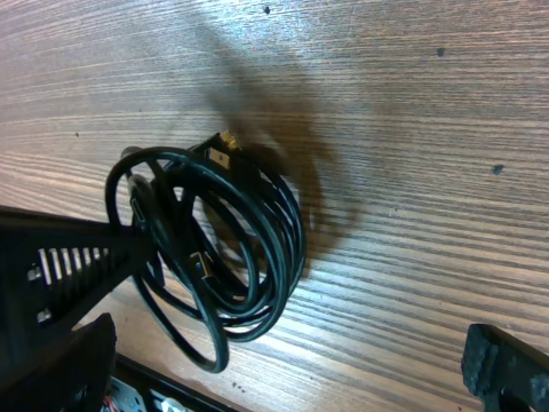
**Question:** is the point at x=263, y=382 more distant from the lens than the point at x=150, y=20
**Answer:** Yes

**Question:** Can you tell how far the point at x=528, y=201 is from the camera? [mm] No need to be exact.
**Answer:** Approx. 150 mm

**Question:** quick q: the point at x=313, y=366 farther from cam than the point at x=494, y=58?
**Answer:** Yes

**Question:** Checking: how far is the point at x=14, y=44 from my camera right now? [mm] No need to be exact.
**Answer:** Approx. 308 mm

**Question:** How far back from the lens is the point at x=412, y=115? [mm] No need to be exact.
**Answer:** Approx. 163 mm

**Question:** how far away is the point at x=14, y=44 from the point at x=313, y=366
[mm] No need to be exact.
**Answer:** Approx. 344 mm

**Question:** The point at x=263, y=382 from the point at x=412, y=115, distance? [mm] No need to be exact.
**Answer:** Approx. 243 mm

